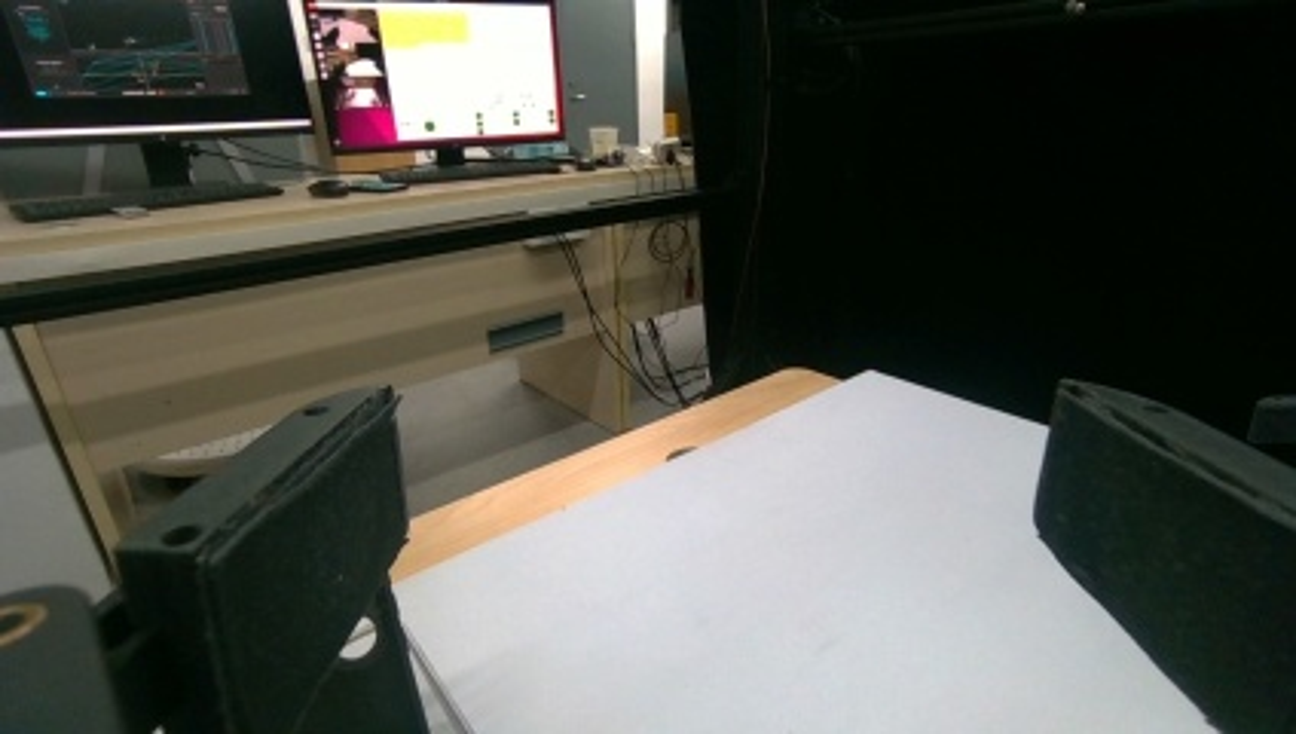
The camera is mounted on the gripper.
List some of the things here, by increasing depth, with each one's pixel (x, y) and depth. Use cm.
1. wooden desk: [441, 533]; 50.9 cm
2. wooden desk: [120, 389]; 116.8 cm
3. computer monitor: [154, 74]; 137.3 cm
4. black keyboard: [200, 194]; 138.3 cm
5. computer monitor: [447, 81]; 168.7 cm
6. black keyboard: [508, 166]; 175.9 cm
7. white cup: [603, 139]; 199.3 cm

